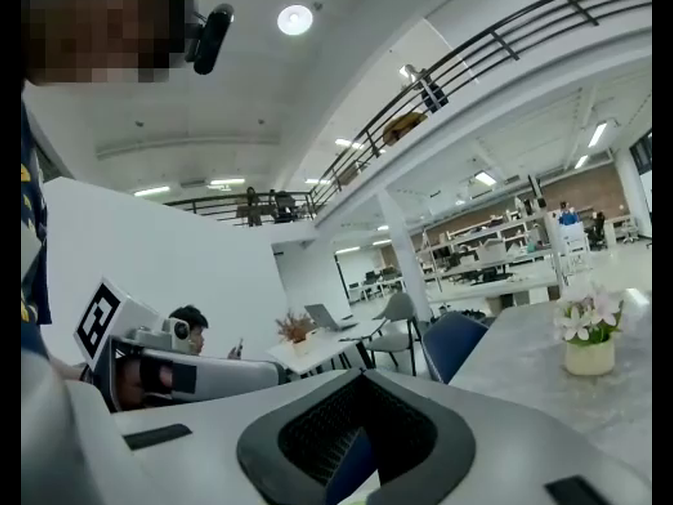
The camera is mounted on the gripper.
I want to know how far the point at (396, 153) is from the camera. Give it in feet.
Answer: From the viewpoint of this photo, the point at (396, 153) is 9.2 feet away.
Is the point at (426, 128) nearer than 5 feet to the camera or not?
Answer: No
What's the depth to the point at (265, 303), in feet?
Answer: Looking through the camera, the point at (265, 303) is about 9.0 feet away.
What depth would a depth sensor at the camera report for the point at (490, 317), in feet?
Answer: The scene depth at the point at (490, 317) is 7.0 feet.
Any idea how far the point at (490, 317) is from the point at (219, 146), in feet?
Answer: The actual distance between the point at (490, 317) and the point at (219, 146) is close to 23.8 feet.
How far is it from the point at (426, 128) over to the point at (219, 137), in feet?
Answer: From the point at (426, 128) to the point at (219, 137) it is 16.8 feet.
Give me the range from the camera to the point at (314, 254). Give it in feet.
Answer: The point at (314, 254) appears at a camera distance of 20.4 feet.
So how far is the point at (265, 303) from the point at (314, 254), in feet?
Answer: The distance from the point at (265, 303) to the point at (314, 254) is 11.6 feet.
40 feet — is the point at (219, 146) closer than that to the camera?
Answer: Yes
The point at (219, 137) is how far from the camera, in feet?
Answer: As far as I can tell, the point at (219, 137) is 15.3 feet from the camera.
